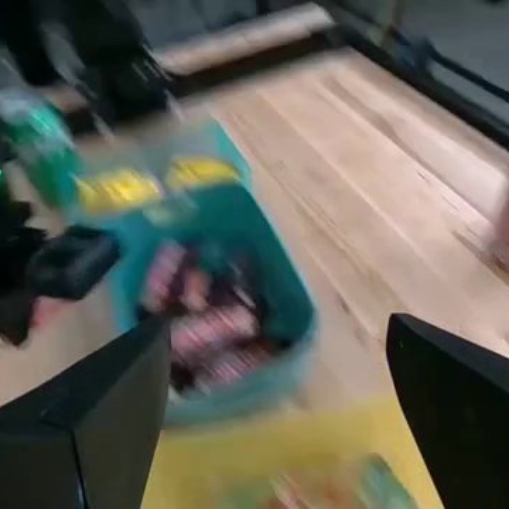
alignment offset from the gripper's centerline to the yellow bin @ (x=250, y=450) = 0.5 cm to the left, 17.9 cm down.
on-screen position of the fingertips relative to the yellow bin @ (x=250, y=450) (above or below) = Above.
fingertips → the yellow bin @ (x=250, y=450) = 23.4 cm.
